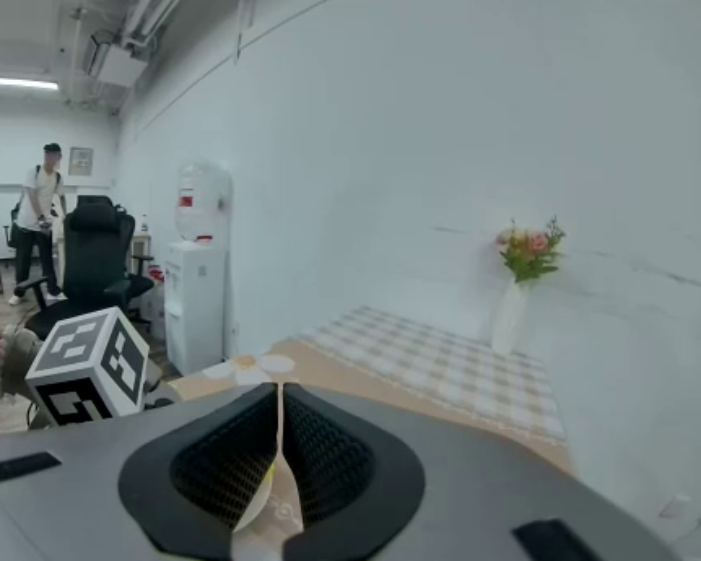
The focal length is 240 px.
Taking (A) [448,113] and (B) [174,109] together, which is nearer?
(A) [448,113]

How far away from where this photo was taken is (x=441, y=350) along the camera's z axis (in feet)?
2.123

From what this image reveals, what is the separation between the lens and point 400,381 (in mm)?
495

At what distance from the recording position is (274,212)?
113.5 centimetres

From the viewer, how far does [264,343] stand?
1296 millimetres

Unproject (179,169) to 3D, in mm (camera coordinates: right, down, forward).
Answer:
(-1030, -689, 1172)

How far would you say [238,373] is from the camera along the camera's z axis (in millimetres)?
418

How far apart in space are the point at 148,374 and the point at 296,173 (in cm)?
103.8

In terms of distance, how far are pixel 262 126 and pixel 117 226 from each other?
1.172 meters

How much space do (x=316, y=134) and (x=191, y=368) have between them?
1570mm

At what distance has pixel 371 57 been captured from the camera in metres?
0.755

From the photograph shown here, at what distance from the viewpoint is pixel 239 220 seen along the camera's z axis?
1284 mm

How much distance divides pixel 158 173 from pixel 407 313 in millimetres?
2735

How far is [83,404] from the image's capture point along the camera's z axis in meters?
0.089

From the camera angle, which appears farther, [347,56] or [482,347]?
[347,56]

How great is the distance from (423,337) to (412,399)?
0.300 meters

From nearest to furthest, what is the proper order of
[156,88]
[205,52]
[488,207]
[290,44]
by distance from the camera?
[488,207], [290,44], [205,52], [156,88]

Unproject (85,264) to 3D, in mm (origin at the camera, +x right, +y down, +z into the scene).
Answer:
(-1599, -67, 945)

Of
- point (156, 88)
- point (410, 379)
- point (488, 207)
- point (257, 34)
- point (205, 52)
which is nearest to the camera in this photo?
point (410, 379)

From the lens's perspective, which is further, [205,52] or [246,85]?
[205,52]

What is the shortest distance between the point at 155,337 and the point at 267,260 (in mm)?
1568

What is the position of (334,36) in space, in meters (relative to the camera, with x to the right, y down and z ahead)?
(-0.005, -1.079, 0.803)

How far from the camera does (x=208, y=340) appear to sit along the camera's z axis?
1418 millimetres
